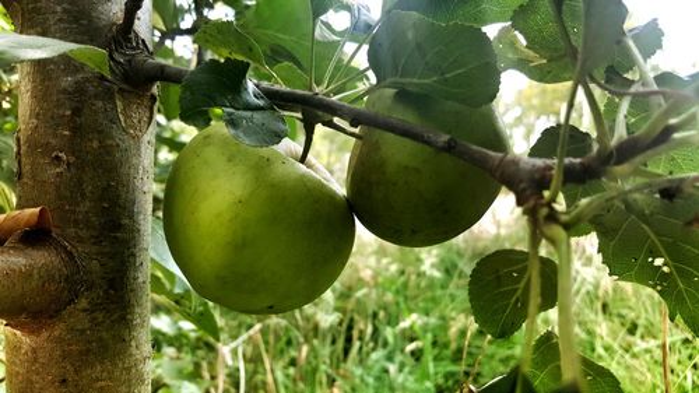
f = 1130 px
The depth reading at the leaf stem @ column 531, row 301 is 37.5 cm.
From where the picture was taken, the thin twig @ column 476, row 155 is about 41.5 cm away.
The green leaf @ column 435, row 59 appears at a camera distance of 45.6 cm.
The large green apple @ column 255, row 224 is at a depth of 49.0 cm.
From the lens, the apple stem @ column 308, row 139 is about 50.9 cm away.
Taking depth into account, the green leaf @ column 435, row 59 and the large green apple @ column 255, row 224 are 10.7 cm apart.
